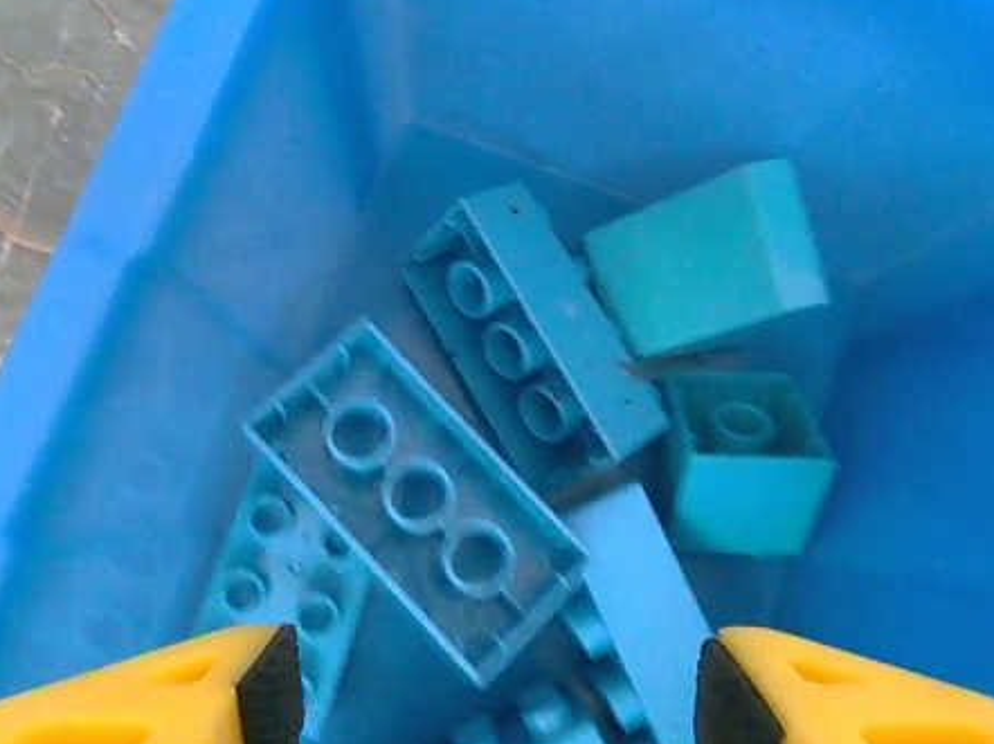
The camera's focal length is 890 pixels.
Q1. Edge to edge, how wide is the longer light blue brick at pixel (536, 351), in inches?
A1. It's about 1.4 in across.

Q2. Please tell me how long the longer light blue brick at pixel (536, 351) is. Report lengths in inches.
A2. Roughly 2.5 in.

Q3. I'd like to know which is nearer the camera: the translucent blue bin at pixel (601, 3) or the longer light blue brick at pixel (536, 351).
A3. The translucent blue bin is the nearer one.

